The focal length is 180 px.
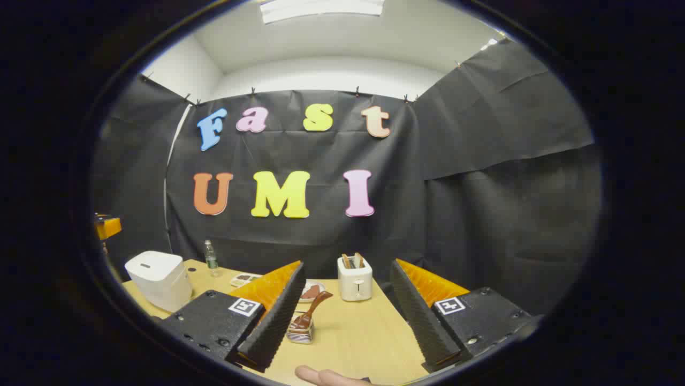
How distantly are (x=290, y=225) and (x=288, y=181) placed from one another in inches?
12.06

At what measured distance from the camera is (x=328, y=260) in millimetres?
986

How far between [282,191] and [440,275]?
1.151m

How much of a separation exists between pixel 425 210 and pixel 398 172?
34.7 centimetres

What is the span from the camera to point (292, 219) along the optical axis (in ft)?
3.264

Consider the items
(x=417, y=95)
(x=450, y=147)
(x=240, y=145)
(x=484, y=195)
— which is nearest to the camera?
(x=484, y=195)

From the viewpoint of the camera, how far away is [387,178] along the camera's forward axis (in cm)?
111.3

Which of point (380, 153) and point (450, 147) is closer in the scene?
point (450, 147)

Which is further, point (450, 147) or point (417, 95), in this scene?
point (417, 95)

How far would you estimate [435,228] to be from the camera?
3.173ft

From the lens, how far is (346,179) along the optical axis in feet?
3.495

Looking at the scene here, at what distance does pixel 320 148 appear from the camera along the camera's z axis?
3.567 ft

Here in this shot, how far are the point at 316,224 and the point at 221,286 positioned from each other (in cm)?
69.0

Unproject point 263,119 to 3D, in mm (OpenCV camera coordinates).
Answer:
(-593, -631, 1034)

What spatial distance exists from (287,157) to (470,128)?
3.684ft

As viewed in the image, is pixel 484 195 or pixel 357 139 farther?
pixel 357 139

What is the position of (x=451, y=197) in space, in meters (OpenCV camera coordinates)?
(0.613, 0.008, 0.855)

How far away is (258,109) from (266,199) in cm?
79.3

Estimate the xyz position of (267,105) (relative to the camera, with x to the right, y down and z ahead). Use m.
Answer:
(-0.586, -0.778, 1.038)

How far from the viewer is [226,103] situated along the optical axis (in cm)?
95.5

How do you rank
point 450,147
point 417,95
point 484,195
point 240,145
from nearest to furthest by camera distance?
1. point 484,195
2. point 450,147
3. point 240,145
4. point 417,95

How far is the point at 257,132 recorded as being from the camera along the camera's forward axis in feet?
3.335

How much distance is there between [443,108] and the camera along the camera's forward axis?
86.3cm
